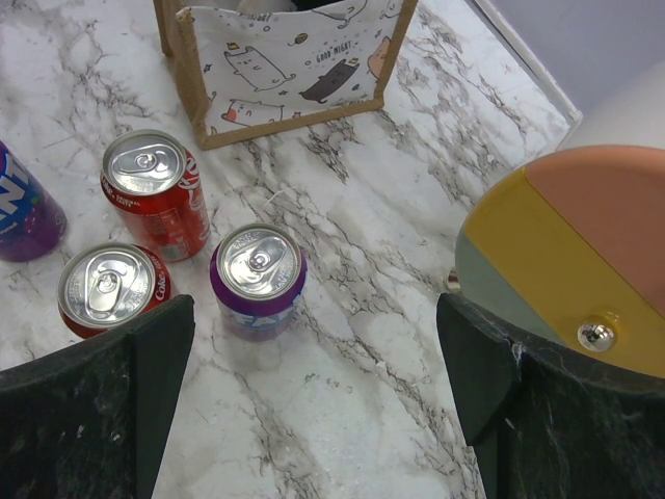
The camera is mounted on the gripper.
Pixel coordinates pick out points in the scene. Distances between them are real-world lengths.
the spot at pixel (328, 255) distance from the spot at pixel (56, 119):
30.3 cm
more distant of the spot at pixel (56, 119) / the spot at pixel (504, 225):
The spot at pixel (56, 119)
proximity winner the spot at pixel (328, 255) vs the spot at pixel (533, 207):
The spot at pixel (533, 207)
